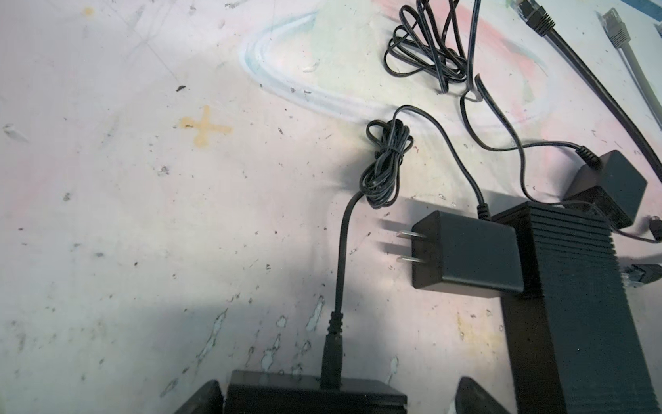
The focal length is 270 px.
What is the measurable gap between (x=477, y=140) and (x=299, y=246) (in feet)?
0.502

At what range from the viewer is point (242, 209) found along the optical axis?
13.4 centimetres

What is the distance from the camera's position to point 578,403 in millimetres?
112

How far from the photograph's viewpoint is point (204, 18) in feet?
0.571

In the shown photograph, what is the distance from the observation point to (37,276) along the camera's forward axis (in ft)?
0.341

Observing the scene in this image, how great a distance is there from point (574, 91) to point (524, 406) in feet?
0.909

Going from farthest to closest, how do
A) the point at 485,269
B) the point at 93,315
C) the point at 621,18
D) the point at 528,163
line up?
the point at 621,18 > the point at 528,163 > the point at 485,269 > the point at 93,315

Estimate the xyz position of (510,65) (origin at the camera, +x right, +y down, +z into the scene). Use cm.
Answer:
(16.2, -11.7, 24.9)

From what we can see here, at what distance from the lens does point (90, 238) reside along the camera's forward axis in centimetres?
11.3

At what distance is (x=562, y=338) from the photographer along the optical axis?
12.3 centimetres

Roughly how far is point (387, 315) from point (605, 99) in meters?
0.318

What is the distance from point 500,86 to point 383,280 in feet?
0.652

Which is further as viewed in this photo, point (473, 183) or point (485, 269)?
point (473, 183)

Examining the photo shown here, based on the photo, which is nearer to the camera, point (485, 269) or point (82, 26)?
point (485, 269)

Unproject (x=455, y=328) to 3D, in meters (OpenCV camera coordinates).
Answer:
(0.069, 0.063, 0.139)

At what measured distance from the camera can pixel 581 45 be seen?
0.301m

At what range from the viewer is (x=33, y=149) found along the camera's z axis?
12.2 centimetres

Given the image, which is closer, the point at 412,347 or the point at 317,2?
the point at 412,347

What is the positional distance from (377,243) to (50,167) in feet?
0.503

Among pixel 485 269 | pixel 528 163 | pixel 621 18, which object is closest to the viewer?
pixel 485 269

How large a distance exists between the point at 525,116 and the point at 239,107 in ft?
0.739

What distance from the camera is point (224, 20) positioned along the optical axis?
0.582ft

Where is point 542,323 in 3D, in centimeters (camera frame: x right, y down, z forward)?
(10.7, 5.5, 12.6)
